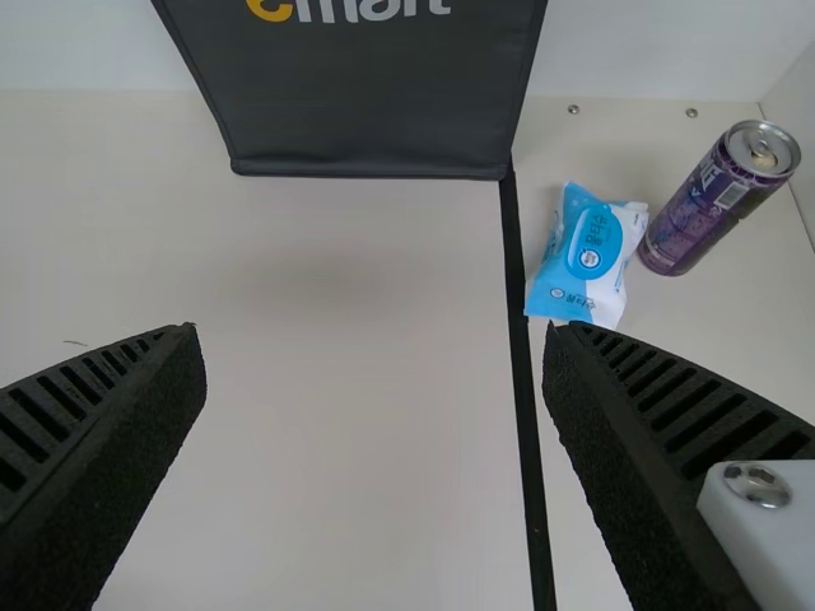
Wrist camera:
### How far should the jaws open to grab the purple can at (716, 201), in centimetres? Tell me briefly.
Best guess: 5 centimetres.

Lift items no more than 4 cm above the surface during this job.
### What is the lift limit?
4 cm

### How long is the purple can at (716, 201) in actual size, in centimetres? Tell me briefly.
It's about 16 centimetres long.

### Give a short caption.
Gripper above a packet and drink can

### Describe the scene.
Two dark, ribbed gripper fingers reach over a pale surface with a black strip running along it. A blue and white soft packet and a purple drink can are on the right. A dark bag or panel with a yellow and white emart logo is at the top.

